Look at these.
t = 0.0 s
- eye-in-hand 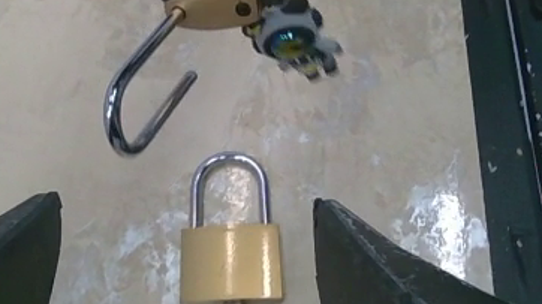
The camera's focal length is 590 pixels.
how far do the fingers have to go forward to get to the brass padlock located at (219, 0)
~6.5 centimeters

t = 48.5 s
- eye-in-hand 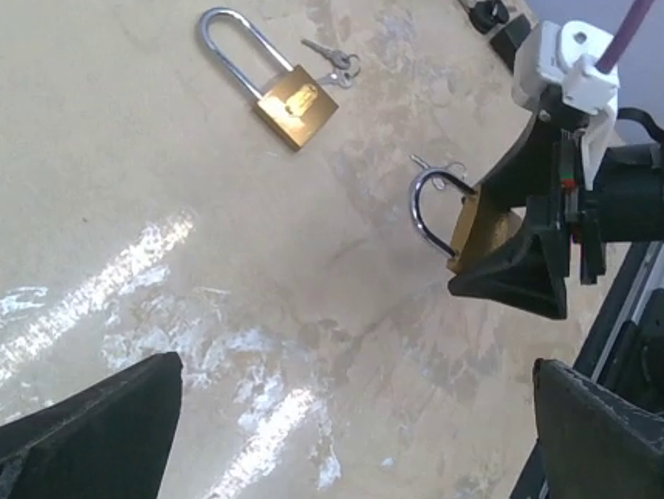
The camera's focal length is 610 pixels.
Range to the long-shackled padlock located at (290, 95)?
~44.8 centimeters

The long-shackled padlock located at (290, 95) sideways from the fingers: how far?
6.2 centimeters left

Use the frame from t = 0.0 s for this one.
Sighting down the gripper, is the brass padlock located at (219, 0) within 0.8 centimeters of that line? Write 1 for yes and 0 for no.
0

